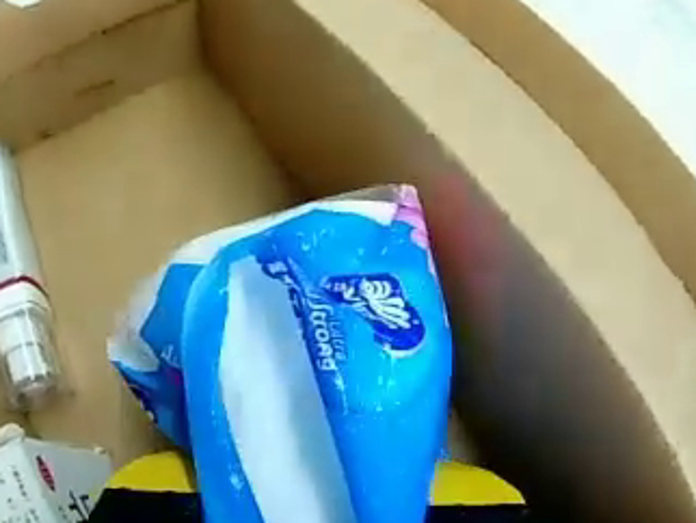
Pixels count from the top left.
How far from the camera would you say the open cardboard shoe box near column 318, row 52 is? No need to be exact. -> About 13 cm.
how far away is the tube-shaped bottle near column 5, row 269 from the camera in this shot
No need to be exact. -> Maybe 13 cm.
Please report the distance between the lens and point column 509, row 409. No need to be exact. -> Approximately 12 cm.
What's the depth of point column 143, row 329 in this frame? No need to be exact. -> Around 10 cm.
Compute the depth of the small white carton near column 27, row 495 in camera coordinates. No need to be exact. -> Roughly 8 cm.
